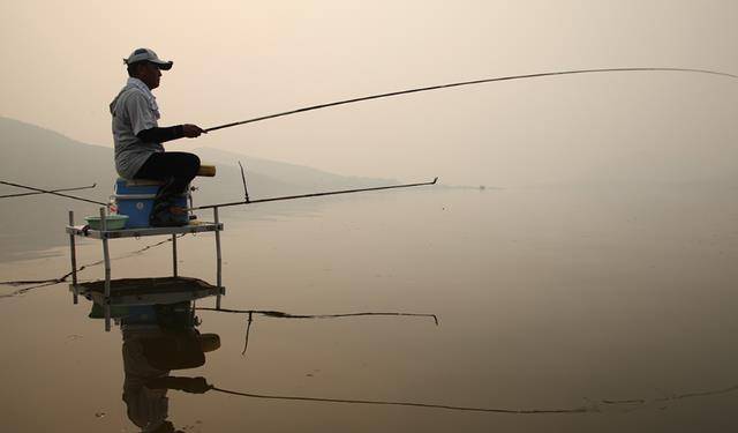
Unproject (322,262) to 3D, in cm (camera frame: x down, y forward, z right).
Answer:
(60, 824, -60)

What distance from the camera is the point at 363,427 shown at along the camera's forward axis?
2834mm

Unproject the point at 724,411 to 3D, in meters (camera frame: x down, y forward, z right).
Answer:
(0.92, 3.03, 1.69)

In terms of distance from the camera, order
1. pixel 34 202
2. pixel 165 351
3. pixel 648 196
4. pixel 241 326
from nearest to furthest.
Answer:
pixel 165 351
pixel 241 326
pixel 34 202
pixel 648 196

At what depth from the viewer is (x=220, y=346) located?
13.5 ft

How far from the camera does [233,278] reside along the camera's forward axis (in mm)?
6902

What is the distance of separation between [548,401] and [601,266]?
5.21m

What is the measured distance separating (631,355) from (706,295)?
8.39 ft

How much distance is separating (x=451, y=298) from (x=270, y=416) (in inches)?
123

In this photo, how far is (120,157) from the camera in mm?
5770

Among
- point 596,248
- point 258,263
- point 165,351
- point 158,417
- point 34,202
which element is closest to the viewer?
point 158,417

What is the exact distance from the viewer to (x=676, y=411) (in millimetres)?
3021

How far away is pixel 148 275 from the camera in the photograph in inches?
274

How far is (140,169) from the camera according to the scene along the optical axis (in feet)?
18.8

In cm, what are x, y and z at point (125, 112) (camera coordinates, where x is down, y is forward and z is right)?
(-92, 568, -217)

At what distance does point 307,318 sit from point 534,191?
57932mm

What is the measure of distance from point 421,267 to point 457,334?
135 inches

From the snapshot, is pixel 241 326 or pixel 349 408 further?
pixel 241 326

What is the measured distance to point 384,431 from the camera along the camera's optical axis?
9.20 feet

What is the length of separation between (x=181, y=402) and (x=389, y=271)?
4588 millimetres

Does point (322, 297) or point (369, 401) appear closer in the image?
point (369, 401)

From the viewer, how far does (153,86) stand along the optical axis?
5.94 meters

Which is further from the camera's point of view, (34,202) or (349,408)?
(34,202)
